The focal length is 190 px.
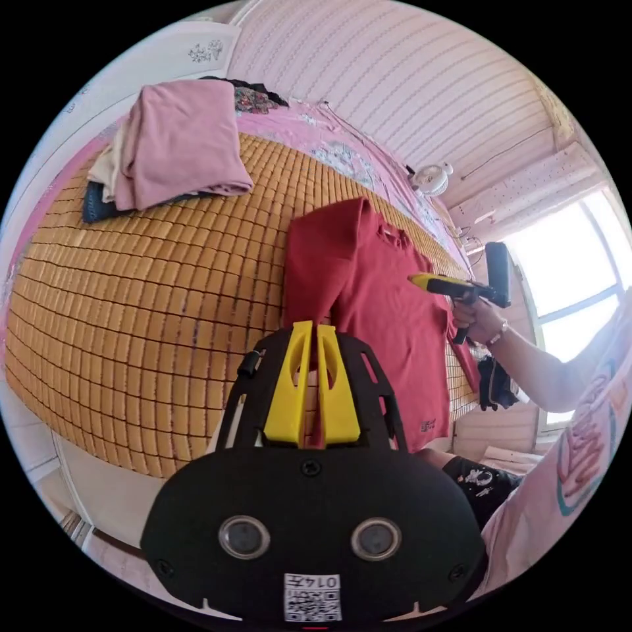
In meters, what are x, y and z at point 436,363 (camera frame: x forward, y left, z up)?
(0.472, -0.343, -0.118)

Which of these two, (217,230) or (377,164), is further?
(377,164)

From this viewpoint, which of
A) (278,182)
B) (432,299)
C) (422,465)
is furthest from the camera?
(432,299)

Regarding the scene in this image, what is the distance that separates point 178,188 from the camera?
193 mm

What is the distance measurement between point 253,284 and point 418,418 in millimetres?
468

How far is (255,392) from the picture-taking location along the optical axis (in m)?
0.074

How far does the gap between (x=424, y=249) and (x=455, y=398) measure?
593 millimetres

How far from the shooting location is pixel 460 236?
3.478 feet

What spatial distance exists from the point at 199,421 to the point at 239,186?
15.56 inches

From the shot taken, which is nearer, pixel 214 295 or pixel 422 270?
pixel 214 295

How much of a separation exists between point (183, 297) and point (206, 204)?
0.190m

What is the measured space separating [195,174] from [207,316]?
0.762ft

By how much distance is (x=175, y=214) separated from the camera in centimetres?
23.4

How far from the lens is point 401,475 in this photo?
42 mm

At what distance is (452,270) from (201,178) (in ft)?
3.539

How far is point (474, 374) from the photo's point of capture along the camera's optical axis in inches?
25.19

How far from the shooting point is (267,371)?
8.4 centimetres

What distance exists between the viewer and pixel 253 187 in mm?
321

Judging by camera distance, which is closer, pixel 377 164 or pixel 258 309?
pixel 258 309

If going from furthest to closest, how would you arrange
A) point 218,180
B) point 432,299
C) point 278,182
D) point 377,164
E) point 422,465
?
point 377,164 > point 432,299 > point 278,182 > point 218,180 > point 422,465

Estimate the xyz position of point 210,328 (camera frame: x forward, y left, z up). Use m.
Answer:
(0.231, 0.149, -0.008)

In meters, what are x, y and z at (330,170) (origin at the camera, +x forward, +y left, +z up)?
(0.498, -0.041, 0.510)

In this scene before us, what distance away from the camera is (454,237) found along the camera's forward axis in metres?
1.062
